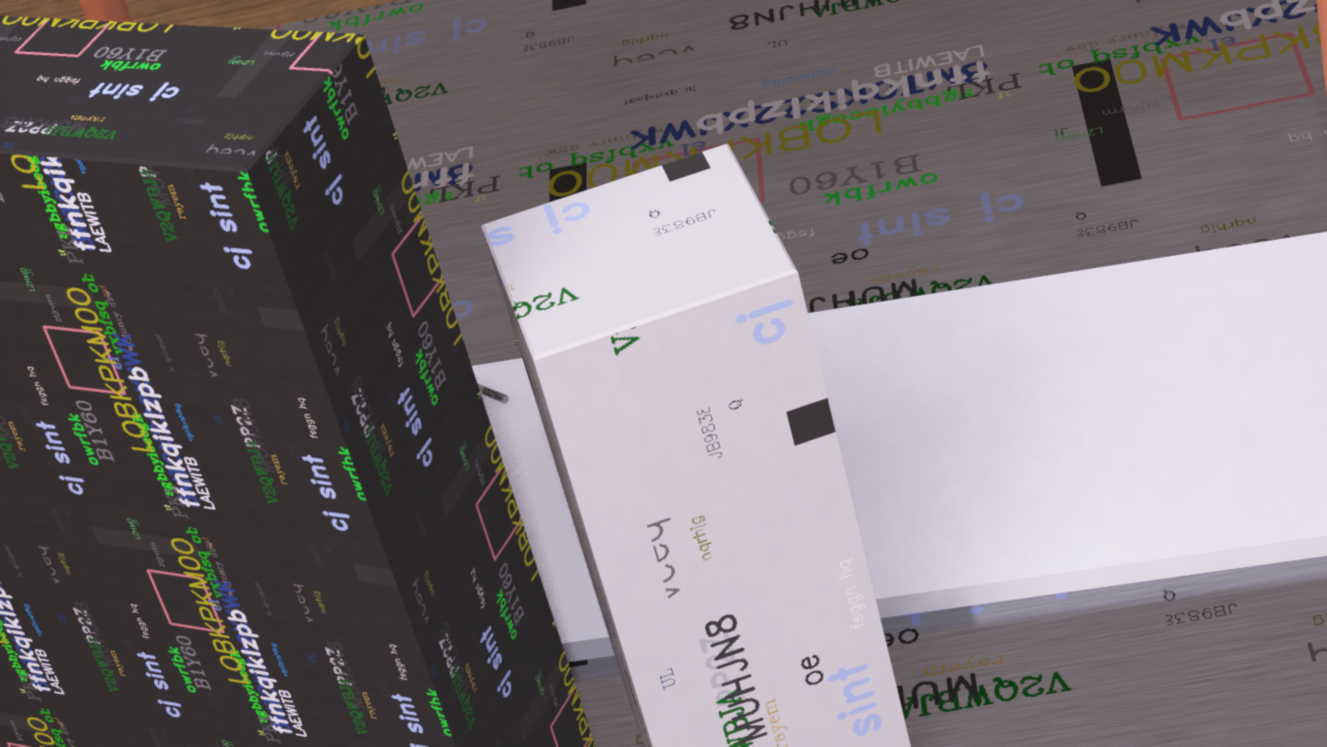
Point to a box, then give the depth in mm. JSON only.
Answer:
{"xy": [699, 460], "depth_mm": 801}

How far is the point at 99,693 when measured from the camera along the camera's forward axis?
830 mm

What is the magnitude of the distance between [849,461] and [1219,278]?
0.145 metres

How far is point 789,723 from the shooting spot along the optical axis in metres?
0.860

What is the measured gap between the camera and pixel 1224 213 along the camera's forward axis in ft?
3.530

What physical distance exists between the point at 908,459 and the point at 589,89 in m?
0.302

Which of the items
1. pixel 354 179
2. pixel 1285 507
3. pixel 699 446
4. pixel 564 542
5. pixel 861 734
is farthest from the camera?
pixel 564 542

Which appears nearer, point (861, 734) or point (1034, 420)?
point (861, 734)

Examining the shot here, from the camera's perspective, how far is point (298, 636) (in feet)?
2.543

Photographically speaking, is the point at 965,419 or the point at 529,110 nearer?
the point at 965,419

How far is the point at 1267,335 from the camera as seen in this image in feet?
3.295

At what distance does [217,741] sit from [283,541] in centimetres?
9.4

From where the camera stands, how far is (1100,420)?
98.8 cm

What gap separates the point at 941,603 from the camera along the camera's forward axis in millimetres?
945

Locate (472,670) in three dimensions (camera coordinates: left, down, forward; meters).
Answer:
(0.049, 0.076, 0.782)

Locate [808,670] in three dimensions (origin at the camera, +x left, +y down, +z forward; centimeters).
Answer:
(-4.0, 8.3, 85.1)

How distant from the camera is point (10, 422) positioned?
767 mm

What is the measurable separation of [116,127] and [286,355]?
0.213 feet
